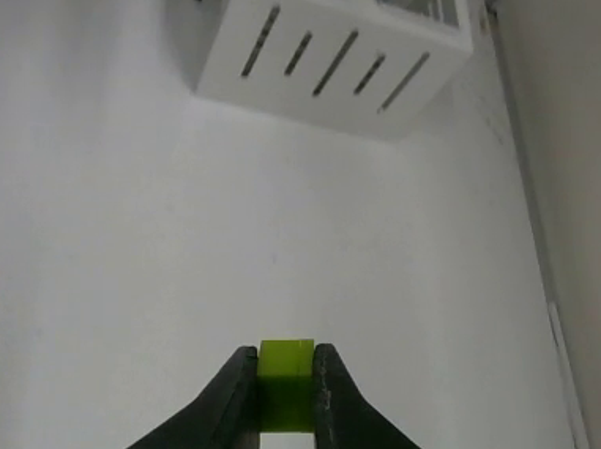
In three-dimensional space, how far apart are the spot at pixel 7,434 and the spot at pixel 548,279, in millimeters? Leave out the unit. 487
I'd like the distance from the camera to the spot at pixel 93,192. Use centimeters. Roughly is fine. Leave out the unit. 45
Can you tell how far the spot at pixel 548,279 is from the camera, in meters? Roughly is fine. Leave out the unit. 0.60
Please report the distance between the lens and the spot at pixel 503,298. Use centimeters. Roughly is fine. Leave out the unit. 56
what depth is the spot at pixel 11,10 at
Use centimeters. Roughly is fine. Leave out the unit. 50
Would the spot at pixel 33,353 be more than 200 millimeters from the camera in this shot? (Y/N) Y.
